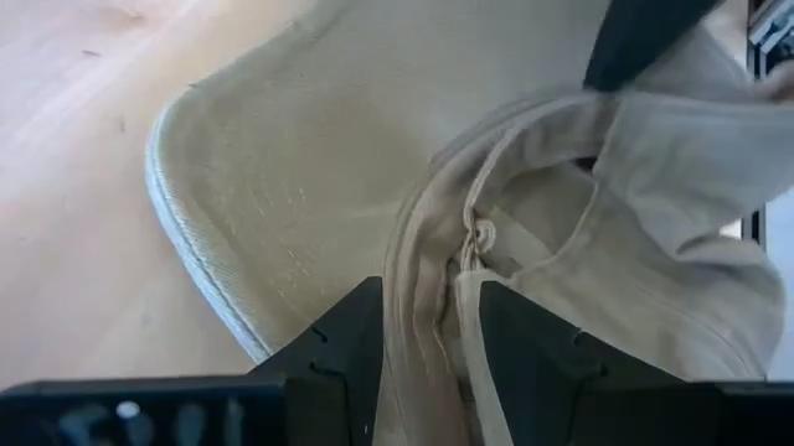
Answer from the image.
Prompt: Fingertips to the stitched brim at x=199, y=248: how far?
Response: The stitched brim at x=199, y=248 lies roughly 68 millimetres from the fingertips.

